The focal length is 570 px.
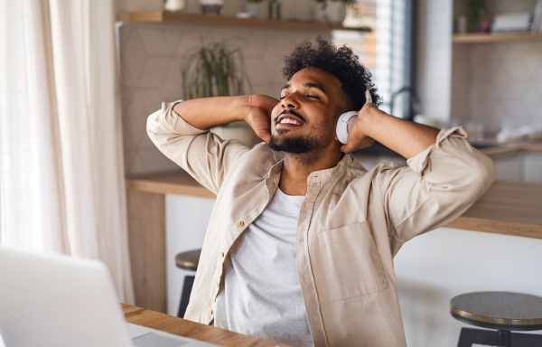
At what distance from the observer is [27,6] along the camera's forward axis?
6.61 feet

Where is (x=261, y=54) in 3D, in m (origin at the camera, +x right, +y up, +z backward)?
(-0.05, 0.65, -3.12)

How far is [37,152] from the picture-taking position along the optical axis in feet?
6.81

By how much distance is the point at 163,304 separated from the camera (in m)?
2.68

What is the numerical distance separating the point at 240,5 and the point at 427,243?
1681mm

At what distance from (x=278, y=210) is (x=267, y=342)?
47 centimetres

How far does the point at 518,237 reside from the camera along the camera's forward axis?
1.76 m

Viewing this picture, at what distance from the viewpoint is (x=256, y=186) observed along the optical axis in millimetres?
1498

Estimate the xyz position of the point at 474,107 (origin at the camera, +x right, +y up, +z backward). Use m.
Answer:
(1.64, 0.53, -4.60)

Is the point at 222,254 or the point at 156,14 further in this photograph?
the point at 156,14

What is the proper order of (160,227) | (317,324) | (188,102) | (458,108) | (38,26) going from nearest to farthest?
(317,324) < (188,102) < (38,26) < (160,227) < (458,108)

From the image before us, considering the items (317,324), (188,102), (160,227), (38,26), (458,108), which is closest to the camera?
(317,324)

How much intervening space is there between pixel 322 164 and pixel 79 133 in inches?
44.9

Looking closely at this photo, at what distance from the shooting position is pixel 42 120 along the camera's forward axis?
6.80 feet

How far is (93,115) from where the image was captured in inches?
90.3

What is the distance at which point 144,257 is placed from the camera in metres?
2.60

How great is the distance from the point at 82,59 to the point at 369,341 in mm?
1560

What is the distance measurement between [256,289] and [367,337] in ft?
0.93

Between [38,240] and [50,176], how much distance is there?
0.24 m

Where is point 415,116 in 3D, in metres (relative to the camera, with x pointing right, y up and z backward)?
(1.07, 0.42, -4.19)

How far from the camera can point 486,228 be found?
168 centimetres

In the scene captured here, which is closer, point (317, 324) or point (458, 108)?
point (317, 324)

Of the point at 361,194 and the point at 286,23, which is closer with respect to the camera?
the point at 361,194
